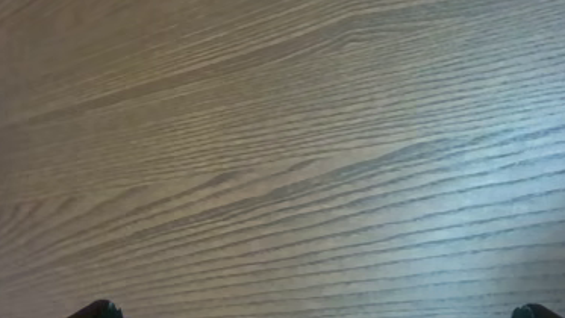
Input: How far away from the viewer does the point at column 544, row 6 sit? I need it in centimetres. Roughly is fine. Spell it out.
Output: Thirty centimetres
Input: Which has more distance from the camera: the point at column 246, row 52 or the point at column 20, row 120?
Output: The point at column 20, row 120
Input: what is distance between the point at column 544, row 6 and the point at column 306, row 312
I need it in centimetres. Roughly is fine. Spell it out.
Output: Twenty-six centimetres
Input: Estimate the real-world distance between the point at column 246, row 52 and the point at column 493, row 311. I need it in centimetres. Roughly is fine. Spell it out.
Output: Twenty-seven centimetres
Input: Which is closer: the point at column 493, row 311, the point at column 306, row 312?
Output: The point at column 493, row 311
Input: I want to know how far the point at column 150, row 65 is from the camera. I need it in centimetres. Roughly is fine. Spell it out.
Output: Forty-six centimetres
